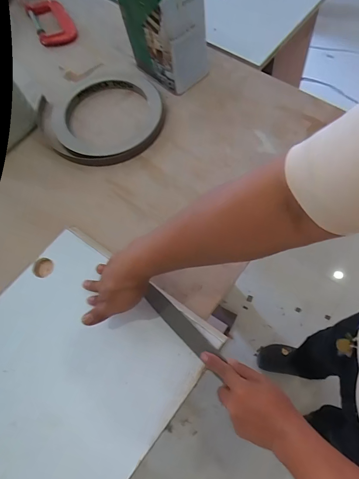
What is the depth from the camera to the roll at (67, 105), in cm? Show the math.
Edges: (37, 118), (165, 118)
Real size across the line of sight ≈ 27.8 cm
Size in pixels = 165 - 37 = 128 px
Focal length ≈ 310 px
Depth = focal length × real size / size in pixels = 310 × 27.8 / 128 = 67.3 cm
